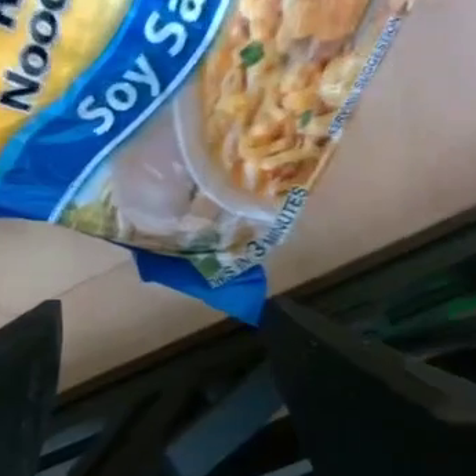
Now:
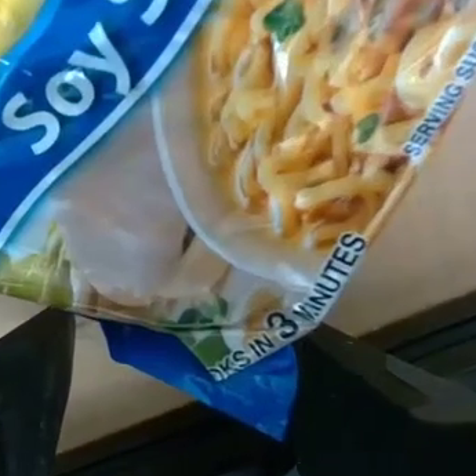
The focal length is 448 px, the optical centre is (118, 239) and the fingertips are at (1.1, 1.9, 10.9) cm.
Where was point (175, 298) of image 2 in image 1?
[186, 231]
